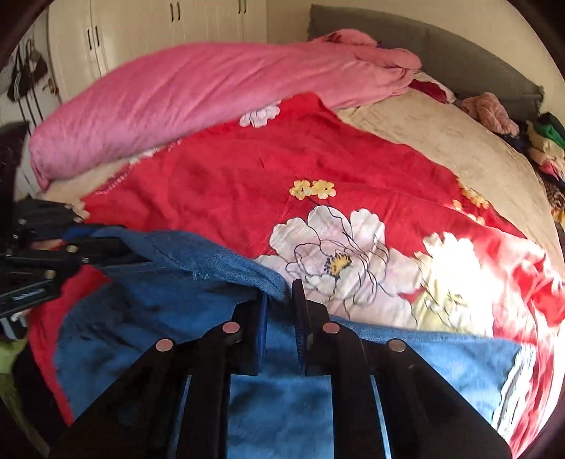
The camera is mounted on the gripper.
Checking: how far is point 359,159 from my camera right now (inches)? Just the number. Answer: 11.9
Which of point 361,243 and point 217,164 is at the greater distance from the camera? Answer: point 217,164
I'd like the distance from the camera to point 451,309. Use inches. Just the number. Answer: 6.3
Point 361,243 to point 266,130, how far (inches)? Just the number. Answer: 11.5
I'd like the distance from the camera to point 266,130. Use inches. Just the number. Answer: 15.1
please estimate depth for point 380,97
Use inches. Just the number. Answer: 23.9
